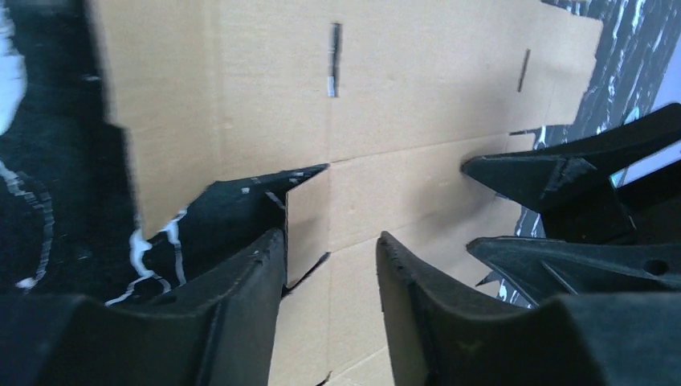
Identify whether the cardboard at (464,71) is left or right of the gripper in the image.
Right.
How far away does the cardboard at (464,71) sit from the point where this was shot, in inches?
8.2 inches.
